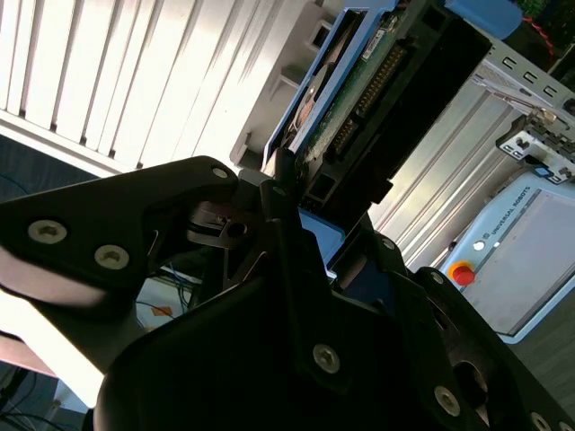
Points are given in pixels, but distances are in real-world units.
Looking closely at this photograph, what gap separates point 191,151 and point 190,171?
40.2 centimetres

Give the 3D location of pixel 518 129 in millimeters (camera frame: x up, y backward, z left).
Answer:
(79, -333, -220)

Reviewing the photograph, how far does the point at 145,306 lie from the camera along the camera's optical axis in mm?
1553

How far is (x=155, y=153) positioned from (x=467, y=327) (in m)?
0.47

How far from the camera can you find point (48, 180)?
145.1cm

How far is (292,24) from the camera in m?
0.41

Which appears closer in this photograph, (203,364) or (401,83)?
(203,364)

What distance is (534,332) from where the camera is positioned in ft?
6.10

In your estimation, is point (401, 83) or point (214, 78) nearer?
point (401, 83)

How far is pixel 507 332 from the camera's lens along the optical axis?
626mm

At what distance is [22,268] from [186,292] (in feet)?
4.97

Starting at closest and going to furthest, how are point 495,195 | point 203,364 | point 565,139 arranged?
point 203,364, point 565,139, point 495,195

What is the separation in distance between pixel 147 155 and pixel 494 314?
24.04 inches

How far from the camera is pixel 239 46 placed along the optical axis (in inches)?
16.53

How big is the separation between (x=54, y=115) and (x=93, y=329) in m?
0.50

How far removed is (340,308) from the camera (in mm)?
89

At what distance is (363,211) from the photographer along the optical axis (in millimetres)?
134

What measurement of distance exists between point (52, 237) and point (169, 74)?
1.374ft

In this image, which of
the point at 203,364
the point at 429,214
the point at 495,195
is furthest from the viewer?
the point at 429,214

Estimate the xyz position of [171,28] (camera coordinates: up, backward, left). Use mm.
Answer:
(216, -410, 135)

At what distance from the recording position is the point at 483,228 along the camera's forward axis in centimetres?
49.7

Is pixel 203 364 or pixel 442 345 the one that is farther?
pixel 442 345

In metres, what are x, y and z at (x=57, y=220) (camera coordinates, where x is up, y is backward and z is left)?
(-0.001, -0.074, 0.048)
